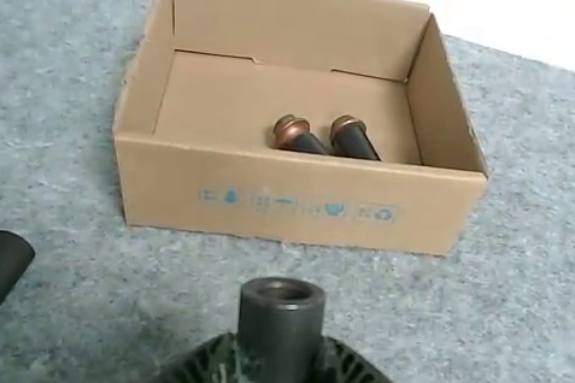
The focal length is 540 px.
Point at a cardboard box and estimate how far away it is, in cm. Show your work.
Pixel: (292, 206)
Edge pixels: (122, 90), (472, 127)
Size in pixels = √((472 − 122)² + (127 − 90)²) = 352 px
Real size ≈ 15.4 cm
Depth = focal length × real size / size in pixels = 540 × 15.4 / 352 = 23.6 cm
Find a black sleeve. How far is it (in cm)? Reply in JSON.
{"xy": [281, 314], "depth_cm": 11.7}
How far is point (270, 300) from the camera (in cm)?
11.9
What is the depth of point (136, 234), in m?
0.238
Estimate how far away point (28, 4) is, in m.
0.341
